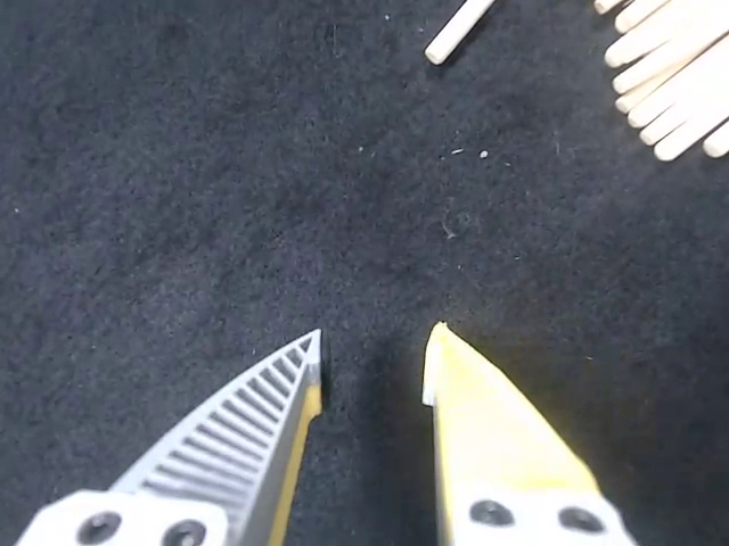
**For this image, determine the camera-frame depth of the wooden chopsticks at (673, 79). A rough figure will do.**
Roughly 13 centimetres.

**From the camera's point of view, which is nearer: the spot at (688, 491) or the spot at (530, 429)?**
The spot at (530, 429).

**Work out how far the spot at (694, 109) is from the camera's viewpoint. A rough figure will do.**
Roughly 13 centimetres.

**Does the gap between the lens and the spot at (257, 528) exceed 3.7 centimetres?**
Yes.

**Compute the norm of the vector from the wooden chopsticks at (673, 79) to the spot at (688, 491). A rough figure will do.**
Roughly 10 centimetres.

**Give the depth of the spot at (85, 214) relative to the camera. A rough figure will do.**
Roughly 16 centimetres.

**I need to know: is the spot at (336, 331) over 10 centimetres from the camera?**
Yes.

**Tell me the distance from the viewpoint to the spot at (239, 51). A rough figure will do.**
Roughly 16 centimetres.

